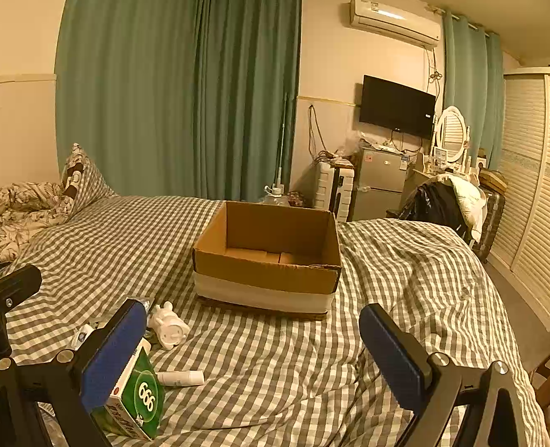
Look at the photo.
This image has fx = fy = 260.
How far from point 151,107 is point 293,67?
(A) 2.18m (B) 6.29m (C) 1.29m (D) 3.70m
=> (C)
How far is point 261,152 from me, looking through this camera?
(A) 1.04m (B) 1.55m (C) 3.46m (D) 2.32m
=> (D)
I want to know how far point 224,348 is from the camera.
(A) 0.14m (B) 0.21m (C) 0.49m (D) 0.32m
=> (D)
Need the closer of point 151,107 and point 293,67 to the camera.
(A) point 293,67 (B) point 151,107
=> (B)
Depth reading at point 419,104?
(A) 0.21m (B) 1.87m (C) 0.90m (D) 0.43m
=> (B)
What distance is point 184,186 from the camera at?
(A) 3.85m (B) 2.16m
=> (B)
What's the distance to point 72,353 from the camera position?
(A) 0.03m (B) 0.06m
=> (B)
